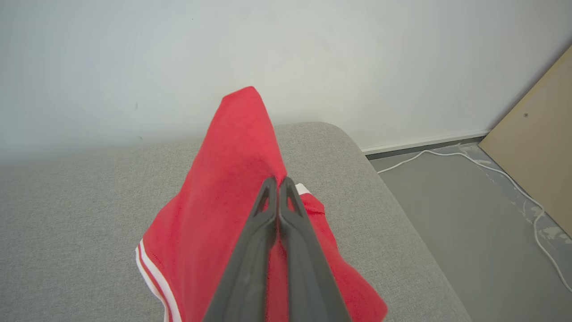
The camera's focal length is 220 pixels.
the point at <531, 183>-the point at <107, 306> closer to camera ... point at <107, 306>
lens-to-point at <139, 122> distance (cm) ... 50.3
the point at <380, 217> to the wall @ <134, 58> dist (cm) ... 51.0
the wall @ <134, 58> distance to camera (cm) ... 40.2
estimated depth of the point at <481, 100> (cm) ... 77.0
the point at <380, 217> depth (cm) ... 32.5
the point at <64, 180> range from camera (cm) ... 33.4
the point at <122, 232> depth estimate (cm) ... 28.0
